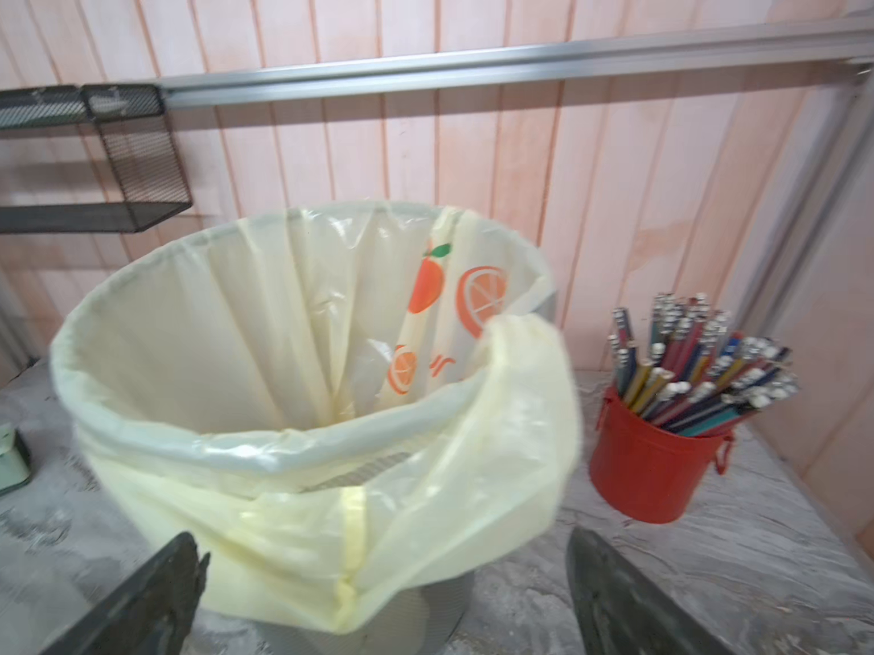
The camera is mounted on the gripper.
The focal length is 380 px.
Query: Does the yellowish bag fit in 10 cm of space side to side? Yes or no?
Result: no
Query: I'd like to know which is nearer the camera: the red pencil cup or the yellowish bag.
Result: the yellowish bag
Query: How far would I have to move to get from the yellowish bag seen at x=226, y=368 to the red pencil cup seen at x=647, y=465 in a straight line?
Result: 38.4 cm
